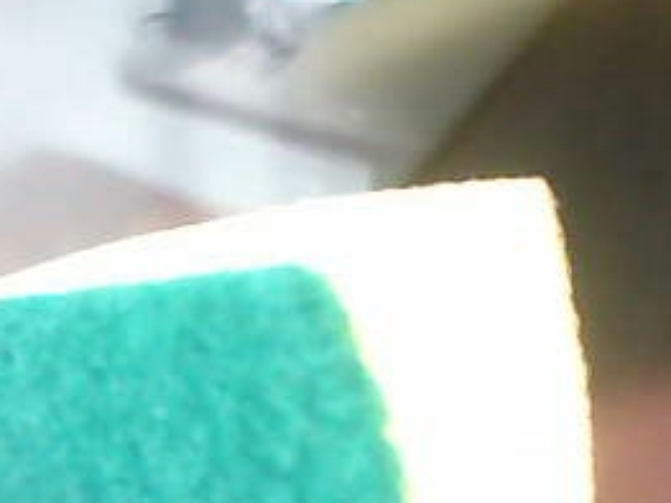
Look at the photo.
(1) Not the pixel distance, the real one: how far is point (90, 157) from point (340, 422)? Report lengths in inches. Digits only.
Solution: 32.2
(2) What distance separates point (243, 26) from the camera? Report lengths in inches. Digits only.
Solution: 38.4
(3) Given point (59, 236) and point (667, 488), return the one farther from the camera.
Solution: point (59, 236)
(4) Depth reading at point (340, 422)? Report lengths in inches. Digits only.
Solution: 3.8
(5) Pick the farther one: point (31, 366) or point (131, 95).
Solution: point (131, 95)
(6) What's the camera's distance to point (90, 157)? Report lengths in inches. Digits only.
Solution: 35.1
